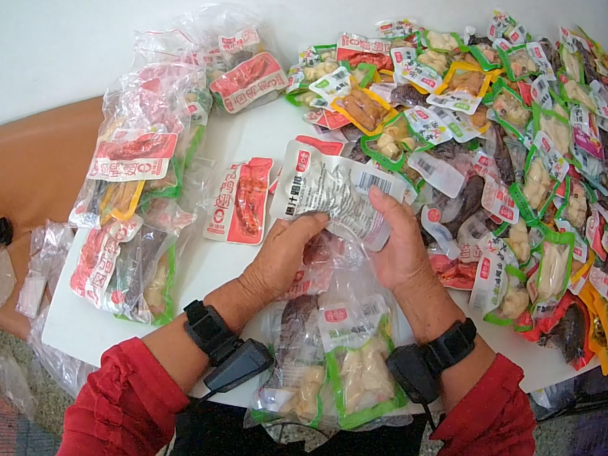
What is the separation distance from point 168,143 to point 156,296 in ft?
0.654

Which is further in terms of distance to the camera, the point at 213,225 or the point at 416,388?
the point at 213,225

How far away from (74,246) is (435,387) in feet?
1.690

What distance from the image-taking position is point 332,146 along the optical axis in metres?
0.445

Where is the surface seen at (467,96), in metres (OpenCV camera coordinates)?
(0.259, -0.195, 0.374)

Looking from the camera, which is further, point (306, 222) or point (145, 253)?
point (145, 253)

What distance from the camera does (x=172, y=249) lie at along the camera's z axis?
0.325m

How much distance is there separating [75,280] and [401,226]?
0.402m

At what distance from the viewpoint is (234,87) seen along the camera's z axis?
46.6cm

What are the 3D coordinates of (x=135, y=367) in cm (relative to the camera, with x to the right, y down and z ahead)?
(-15.3, 13.4, 22.4)

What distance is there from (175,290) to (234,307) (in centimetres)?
10.7

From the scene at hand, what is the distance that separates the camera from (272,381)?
25.4 cm

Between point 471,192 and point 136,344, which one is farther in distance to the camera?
point 471,192

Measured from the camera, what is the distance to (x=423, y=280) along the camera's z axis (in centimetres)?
28.3

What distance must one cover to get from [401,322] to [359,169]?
0.182 metres

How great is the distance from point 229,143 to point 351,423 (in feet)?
1.423

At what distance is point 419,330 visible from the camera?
29.0 centimetres

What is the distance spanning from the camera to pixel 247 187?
1.300 feet

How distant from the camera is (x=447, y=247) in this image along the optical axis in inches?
13.72

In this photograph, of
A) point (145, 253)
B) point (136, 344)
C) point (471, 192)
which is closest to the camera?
point (136, 344)

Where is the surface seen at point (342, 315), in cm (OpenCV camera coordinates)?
(4.3, 9.4, 31.0)

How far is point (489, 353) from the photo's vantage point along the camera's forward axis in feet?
0.822

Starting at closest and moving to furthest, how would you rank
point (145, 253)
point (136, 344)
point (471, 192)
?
1. point (136, 344)
2. point (145, 253)
3. point (471, 192)
